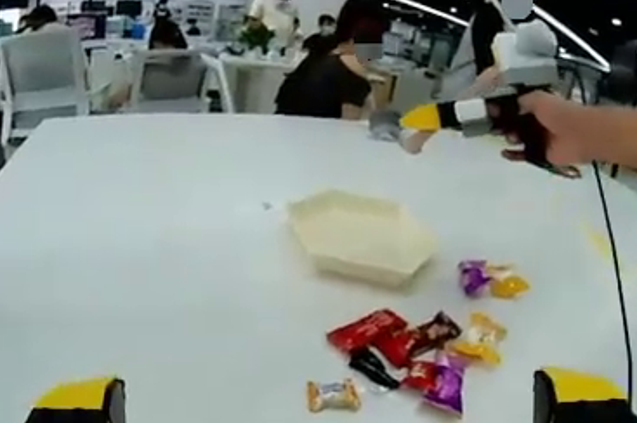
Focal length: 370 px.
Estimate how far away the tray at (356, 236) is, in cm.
50.3
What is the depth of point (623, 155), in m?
0.280
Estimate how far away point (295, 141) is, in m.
0.895
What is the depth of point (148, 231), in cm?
44.2
